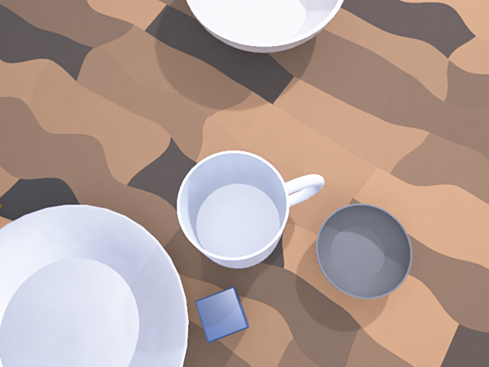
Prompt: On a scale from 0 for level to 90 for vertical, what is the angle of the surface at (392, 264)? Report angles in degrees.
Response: approximately 42°

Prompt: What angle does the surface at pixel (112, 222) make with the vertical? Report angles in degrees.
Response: approximately 65°

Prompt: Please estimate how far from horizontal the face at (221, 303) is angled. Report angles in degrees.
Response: approximately 0°

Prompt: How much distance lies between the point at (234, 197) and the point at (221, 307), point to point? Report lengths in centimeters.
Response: approximately 11.1 centimetres

